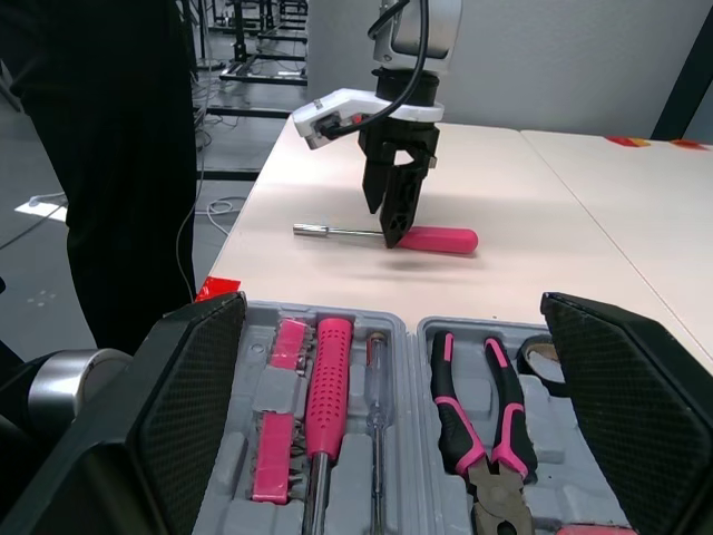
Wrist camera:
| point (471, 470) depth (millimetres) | 216 |
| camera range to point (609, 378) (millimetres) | 76 |
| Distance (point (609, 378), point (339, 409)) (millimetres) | 184 |
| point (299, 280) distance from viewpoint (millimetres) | 356 |
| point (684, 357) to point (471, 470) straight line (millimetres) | 173 |
